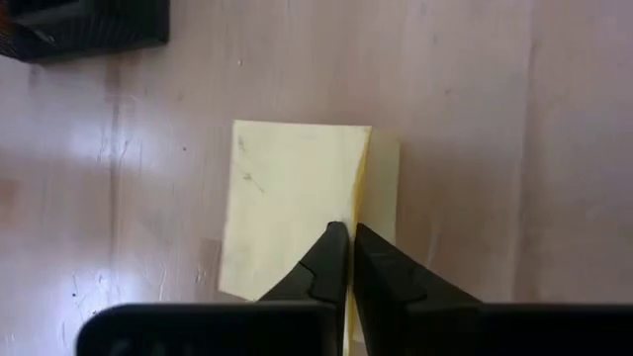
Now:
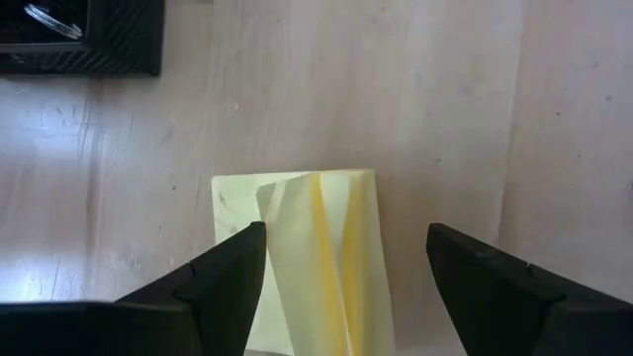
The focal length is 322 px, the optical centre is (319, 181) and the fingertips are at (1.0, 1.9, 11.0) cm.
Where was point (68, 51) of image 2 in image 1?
[78, 18]
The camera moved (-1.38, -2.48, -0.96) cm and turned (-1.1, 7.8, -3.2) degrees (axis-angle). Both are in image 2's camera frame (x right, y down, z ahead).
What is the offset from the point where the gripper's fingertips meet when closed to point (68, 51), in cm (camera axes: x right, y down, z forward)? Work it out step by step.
Same point in image 1: (78, 18)
Lens distortion: small
Corrected for the turn = (78, 18) rotated by (1.1, -7.8, 3.2) degrees = (10, -27)
Shift in y = -27 - 51 = -78 px
Pixels from centre = -27 - 181 = -208 px
Depth = (focal length · move down - pixels from centre · move ahead) / shift = (322 · (-2.48) - (-208) · (-0.96)) / (-78) = (-798.56 - 199.68) / (-78) = -998.24 / (-78) = 12.8 cm
Right of the camera = (x - centre x) · depth / focal length = (68 - 319) · 12.8 / 322 = -10.0 cm
Down from the camera = (y - centre y) · depth / focal length = (51 - 181) · 12.8 / 322 = -5.2 cm
From the fingertips = (right, down, depth) - fingertips = (-10.0, -5.2, 12.8) - (1.0, 1.9, 11.0) = (-11.0, -7.1, 1.8) cm
Would closing now pinch that exact spot? no
